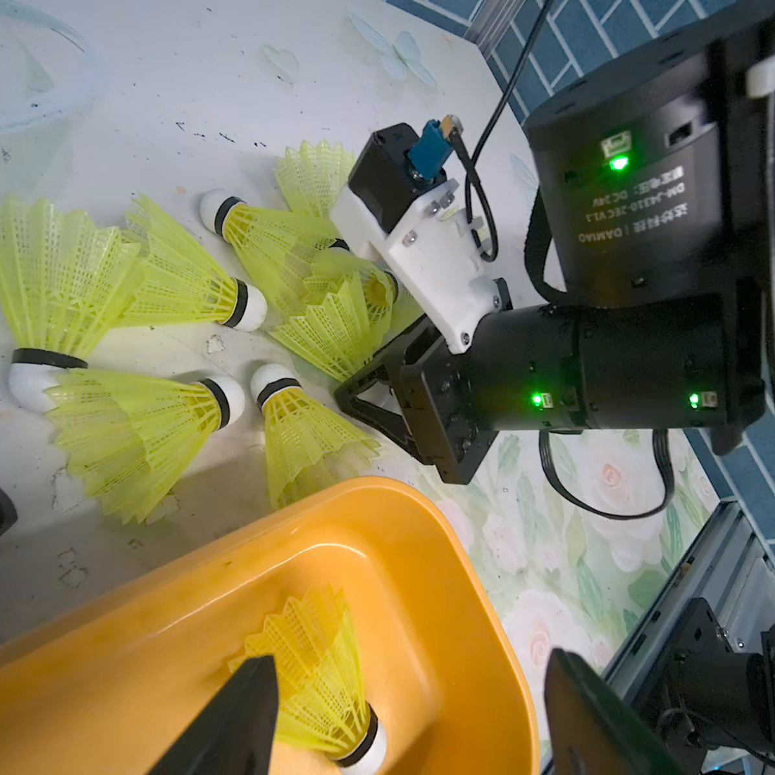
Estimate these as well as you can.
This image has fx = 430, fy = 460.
Input: Give the lateral move that would center the gripper on the shallow orange-yellow plastic storage box at (354, 502).
Output: 2.7 cm to the left, more or less.
Input: If the hand keeps moving straight where it points, how far until the fingertips are level with the shallow orange-yellow plastic storage box at (354, 502)?
Output: 11.1 cm from the fingertips.
